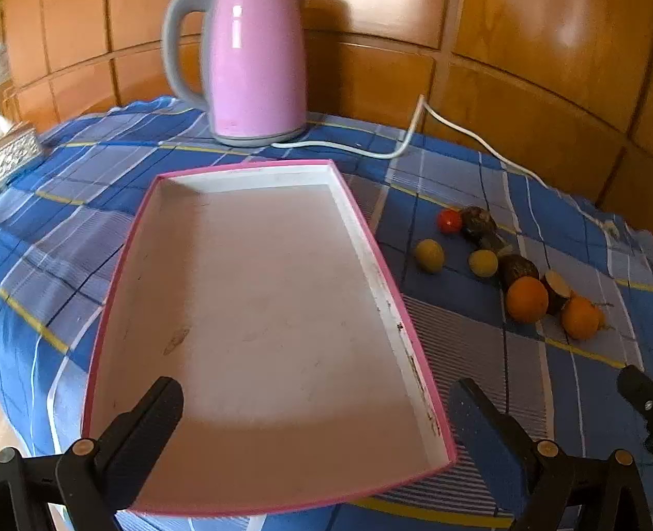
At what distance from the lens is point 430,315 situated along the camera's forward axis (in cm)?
22.9

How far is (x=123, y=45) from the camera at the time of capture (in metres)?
0.52

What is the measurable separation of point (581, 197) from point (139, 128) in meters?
0.86

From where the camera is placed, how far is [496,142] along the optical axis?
0.47 metres

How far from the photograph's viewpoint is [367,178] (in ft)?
1.18

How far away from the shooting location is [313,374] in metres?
0.18

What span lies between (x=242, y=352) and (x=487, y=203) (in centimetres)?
34.1

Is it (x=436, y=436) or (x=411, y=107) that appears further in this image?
(x=411, y=107)

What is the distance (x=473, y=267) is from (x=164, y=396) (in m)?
0.26

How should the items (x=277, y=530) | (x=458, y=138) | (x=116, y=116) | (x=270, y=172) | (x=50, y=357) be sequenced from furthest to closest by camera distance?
(x=116, y=116)
(x=458, y=138)
(x=270, y=172)
(x=50, y=357)
(x=277, y=530)

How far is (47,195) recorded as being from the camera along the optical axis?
0.33 m

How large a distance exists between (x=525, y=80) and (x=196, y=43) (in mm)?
620

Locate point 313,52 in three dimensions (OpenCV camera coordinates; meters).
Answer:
(-0.019, -0.377, 0.470)

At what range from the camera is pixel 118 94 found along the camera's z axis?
619 millimetres

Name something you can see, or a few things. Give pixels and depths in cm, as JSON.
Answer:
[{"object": "pink-rimmed tray", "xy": [264, 317], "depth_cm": 20.9}]

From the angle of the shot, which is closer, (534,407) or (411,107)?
(534,407)

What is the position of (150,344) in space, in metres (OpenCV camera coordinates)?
(-0.117, 0.051, 0.183)

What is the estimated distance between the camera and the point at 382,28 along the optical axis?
1.344 feet
